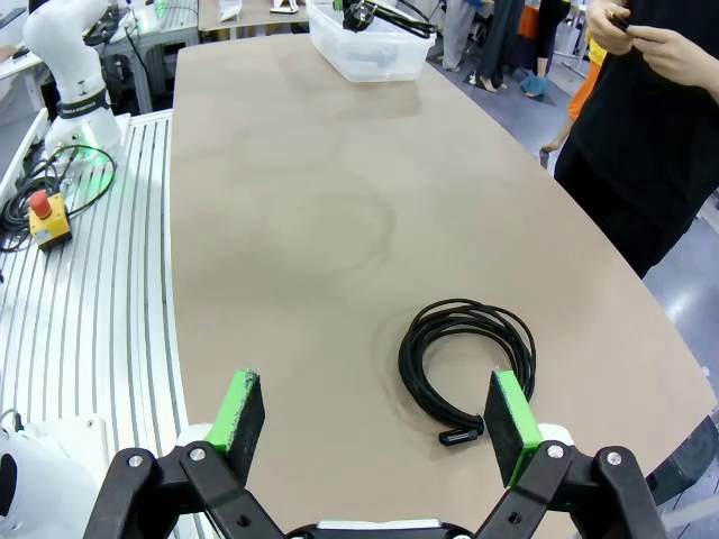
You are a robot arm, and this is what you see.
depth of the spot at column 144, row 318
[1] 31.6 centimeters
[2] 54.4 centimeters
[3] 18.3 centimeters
[2] 54.4 centimeters

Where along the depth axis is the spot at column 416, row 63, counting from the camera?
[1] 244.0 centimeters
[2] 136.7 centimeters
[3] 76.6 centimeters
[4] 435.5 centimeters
[3] 76.6 centimeters

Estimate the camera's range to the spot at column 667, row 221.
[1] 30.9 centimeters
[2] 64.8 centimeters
[2] 64.8 centimeters

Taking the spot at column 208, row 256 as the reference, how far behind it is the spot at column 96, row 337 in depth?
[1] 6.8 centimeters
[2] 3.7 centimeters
[1] 6.8 centimeters

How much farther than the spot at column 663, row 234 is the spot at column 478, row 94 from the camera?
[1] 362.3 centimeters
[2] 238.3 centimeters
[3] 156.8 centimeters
[2] 238.3 centimeters

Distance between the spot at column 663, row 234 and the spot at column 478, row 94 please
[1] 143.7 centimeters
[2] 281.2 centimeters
[2] 281.2 centimeters

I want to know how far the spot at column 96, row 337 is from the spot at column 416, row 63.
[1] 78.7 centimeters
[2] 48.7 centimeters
[1] 78.7 centimeters

